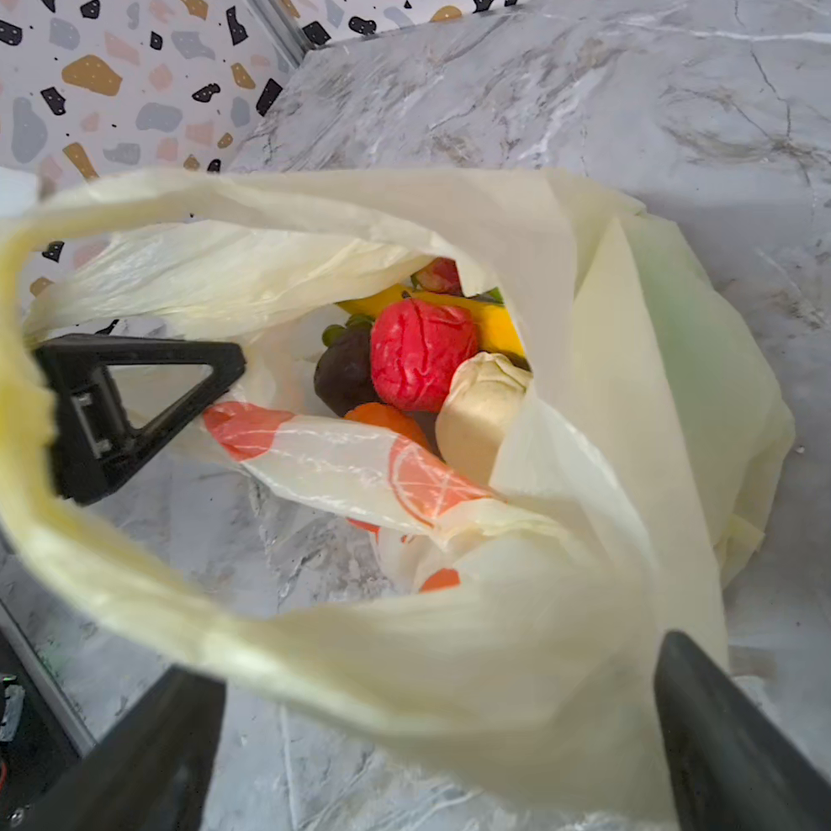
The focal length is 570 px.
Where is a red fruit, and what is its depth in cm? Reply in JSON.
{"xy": [427, 336], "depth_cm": 33.4}
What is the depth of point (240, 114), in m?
0.815
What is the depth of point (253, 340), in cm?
27.8
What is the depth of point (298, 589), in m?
0.367
